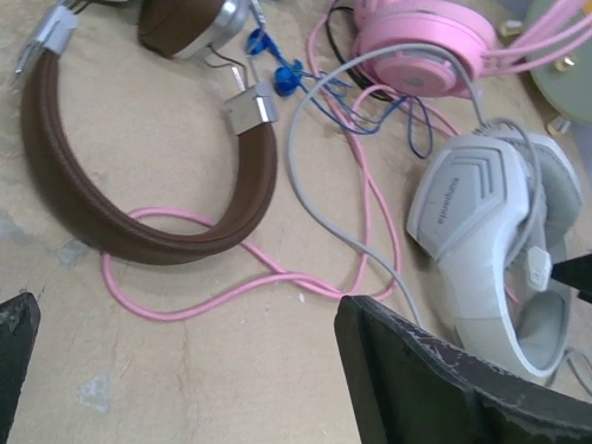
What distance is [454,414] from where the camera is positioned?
0.294 feet

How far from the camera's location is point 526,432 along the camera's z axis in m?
0.069

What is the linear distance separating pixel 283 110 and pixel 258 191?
0.378ft

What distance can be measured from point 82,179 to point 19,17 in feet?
0.379

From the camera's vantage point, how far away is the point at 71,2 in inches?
11.25

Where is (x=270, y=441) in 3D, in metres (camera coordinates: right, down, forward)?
(-0.015, 0.125, 0.291)

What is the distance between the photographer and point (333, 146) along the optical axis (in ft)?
1.375

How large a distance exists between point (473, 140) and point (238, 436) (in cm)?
29.5

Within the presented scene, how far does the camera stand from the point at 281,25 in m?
0.422

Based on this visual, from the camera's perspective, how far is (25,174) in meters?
0.238

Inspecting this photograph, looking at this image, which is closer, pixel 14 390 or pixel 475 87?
pixel 14 390

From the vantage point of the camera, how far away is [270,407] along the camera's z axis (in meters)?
0.298

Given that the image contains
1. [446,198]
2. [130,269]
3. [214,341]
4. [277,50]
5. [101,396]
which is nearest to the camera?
[101,396]

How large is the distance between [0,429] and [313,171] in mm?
303

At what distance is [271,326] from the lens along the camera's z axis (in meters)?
0.317

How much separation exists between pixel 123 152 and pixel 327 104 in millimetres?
204

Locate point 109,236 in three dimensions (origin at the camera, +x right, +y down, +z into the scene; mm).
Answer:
(-90, 7, 234)

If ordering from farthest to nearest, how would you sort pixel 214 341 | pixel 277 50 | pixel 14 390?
pixel 277 50
pixel 214 341
pixel 14 390

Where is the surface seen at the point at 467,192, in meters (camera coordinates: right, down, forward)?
(0.130, -0.023, 0.416)

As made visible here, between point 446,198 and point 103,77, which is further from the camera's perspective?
point 446,198

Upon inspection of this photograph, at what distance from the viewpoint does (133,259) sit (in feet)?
0.846

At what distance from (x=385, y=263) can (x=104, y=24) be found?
26.5 cm

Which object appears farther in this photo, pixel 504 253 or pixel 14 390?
pixel 504 253
